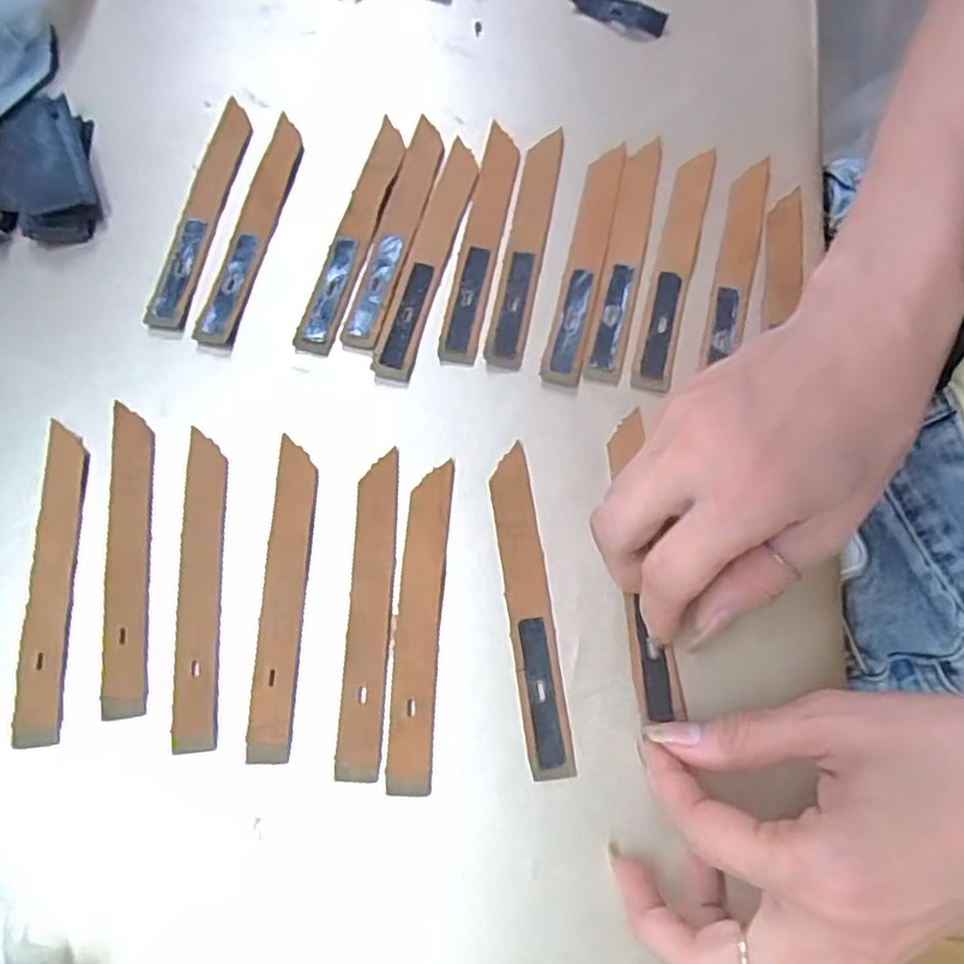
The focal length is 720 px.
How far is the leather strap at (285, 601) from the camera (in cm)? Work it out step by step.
Edges: (302, 447), (266, 763)
Real size: about 12.5 cm
Size in the image = sqrt((302 - 266)^2 + (763 - 447)^2) = 318 px
Distance from the camera = focal length * real size / size in the image = 720 * 12.5 / 318 = 28.3 cm
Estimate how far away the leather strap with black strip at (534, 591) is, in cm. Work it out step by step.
Edges: (506, 452), (553, 779)
Real size: about 12.8 cm
Size in the image = sqrt((553 - 506)^2 + (779 - 452)^2) = 330 px
Distance from the camera = focal length * real size / size in the image = 720 * 12.8 / 330 = 27.9 cm
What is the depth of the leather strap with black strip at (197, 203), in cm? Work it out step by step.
Edges: (240, 106), (161, 330)
Real size: about 11.1 cm
Size in the image = sqrt((240 - 161)^2 + (330 - 106)^2) = 238 px
Distance from the camera = focal length * real size / size in the image = 720 * 11.1 / 238 = 33.6 cm
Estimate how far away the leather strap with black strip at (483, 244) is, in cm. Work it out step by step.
Edges: (506, 133), (453, 363)
Real size: about 10.9 cm
Size in the image = sqrt((506 - 453)^2 + (363 - 133)^2) = 236 px
Distance from the camera = focal length * real size / size in the image = 720 * 10.9 / 236 = 33.3 cm
